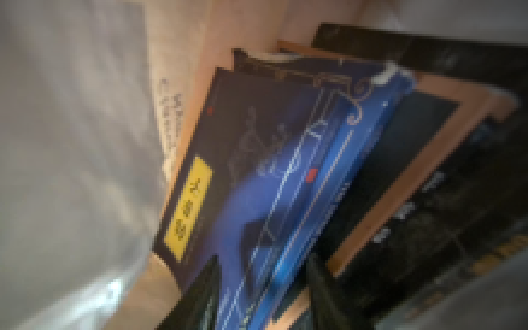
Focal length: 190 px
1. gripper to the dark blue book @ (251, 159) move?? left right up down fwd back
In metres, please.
0.007 to the left, then 0.038 up, then 0.039 forward
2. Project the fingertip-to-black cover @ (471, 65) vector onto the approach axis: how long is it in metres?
0.018
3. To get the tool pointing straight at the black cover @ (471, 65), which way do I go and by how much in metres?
0.081 to the right, then 0.087 up
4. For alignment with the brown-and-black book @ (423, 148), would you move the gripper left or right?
right
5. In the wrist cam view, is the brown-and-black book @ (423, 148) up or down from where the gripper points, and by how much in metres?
0.061 up
